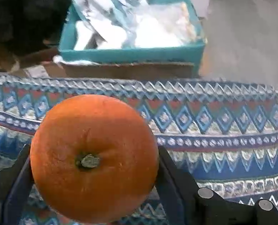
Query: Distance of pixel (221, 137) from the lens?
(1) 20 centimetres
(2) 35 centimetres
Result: 2
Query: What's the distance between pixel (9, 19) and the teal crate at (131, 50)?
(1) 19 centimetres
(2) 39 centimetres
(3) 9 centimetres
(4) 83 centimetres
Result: 2
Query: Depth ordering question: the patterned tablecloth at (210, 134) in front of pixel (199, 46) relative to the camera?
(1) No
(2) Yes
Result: 2
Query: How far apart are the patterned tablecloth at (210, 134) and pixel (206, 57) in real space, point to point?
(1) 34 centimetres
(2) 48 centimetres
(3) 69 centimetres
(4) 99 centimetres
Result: 3
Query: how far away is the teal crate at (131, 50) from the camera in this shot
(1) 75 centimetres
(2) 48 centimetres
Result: 2
